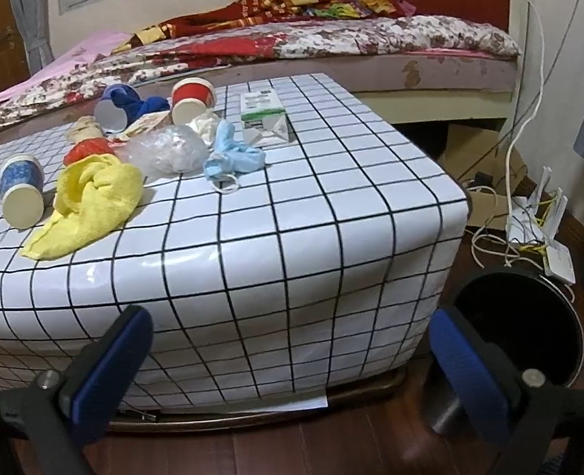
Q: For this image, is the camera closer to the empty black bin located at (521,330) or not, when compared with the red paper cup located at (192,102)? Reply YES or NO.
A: NO
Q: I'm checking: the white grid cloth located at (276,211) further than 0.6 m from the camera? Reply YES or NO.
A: NO
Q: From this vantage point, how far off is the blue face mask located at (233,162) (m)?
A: 0.315
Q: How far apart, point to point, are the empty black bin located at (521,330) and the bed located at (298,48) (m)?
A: 0.753
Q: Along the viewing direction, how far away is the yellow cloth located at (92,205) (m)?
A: 0.261
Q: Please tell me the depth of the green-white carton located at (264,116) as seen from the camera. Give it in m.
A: 0.352
